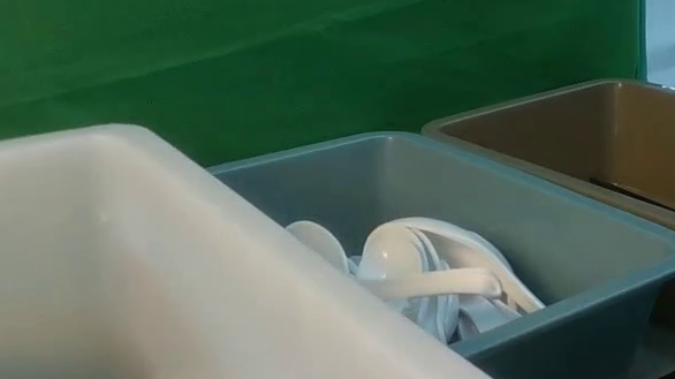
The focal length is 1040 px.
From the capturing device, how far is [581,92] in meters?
0.884

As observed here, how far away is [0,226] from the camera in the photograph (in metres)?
0.587

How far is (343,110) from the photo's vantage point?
78.3cm

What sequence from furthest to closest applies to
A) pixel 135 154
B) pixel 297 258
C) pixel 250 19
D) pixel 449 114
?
pixel 449 114 → pixel 250 19 → pixel 135 154 → pixel 297 258

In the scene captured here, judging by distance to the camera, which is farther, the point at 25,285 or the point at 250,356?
the point at 25,285

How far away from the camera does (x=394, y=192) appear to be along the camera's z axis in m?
0.787

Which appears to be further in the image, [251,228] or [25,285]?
[25,285]

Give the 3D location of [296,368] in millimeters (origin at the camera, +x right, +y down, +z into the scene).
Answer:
(-16, 71, 417)

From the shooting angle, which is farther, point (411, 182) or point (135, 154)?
point (411, 182)

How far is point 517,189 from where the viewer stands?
677 mm

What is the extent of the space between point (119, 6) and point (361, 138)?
0.646 ft

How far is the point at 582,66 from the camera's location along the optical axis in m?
0.918

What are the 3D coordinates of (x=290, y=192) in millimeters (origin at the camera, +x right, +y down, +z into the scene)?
(-32, 3, 748)

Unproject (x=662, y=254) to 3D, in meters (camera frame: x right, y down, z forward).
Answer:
(0.183, 0.036, 0.568)

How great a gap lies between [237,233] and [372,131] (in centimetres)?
35.2

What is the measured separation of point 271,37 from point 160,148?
183 millimetres

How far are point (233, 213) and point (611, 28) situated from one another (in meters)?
0.552

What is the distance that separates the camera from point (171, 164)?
0.548m

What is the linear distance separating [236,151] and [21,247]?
0.613 feet

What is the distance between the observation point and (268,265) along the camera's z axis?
0.435 m

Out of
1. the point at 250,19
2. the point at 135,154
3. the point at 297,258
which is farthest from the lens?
the point at 250,19

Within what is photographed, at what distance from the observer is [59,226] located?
1.973 ft

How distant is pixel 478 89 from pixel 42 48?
35.0 centimetres
